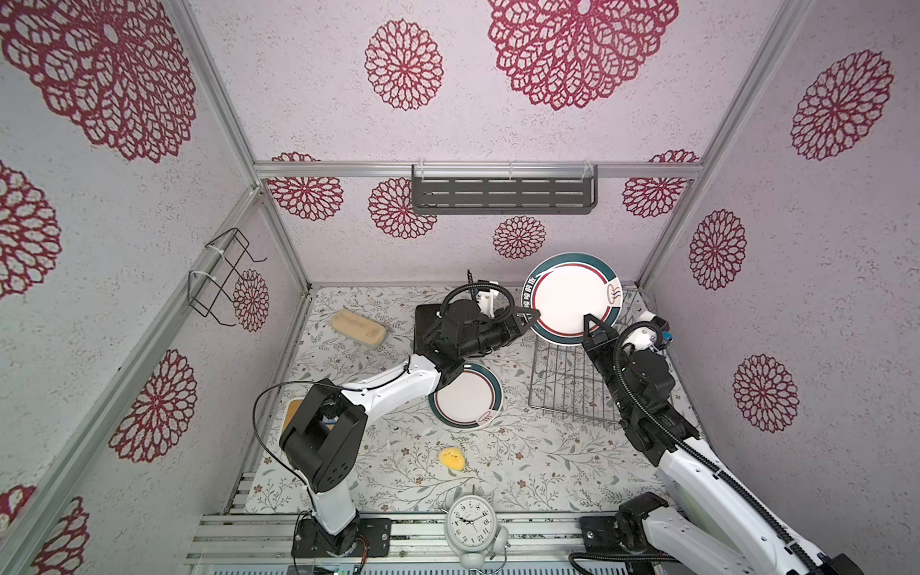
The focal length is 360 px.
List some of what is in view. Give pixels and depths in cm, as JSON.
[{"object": "yellow small piece", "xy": [452, 458], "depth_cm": 84.1}, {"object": "tan sponge block", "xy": [350, 324], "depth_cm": 107.6}, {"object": "white alarm clock", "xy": [471, 528], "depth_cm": 73.5}]
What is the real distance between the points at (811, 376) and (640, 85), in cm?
70.8
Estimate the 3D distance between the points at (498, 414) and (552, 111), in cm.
75.7
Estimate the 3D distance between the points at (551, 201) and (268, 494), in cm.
99.6
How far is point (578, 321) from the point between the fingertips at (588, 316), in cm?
2.6
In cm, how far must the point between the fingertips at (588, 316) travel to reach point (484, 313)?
21.5
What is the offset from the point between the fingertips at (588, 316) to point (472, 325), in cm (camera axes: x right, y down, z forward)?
-24.4, 1.7, -10.4
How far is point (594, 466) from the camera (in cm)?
85.7
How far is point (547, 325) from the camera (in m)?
0.75
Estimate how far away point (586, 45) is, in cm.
75.0
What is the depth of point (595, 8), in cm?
70.5
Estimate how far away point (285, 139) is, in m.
0.89
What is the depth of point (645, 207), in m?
1.06
